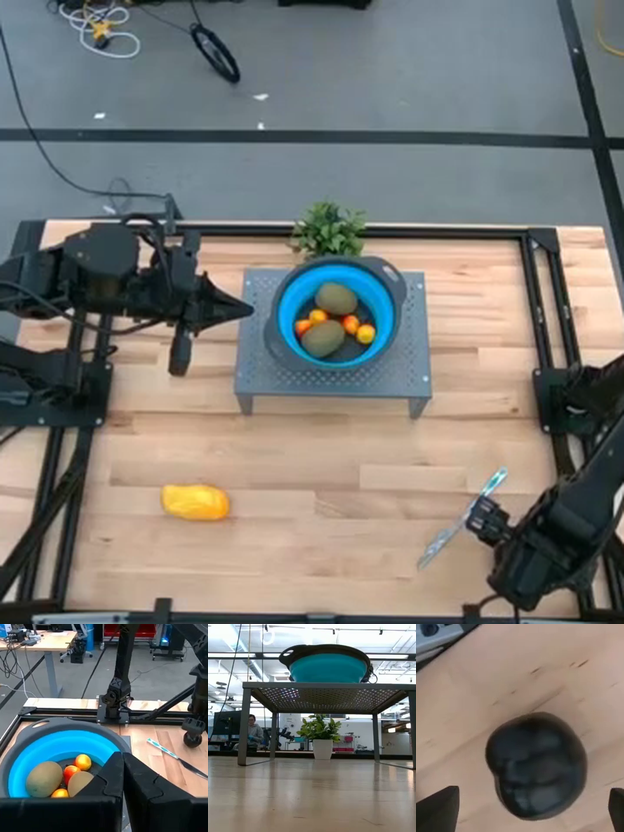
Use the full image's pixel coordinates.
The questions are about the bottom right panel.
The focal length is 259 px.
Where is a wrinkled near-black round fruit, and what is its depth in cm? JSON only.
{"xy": [535, 765], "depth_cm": 12.0}
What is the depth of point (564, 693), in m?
0.157
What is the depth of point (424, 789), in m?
0.190
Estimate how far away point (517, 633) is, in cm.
15.3
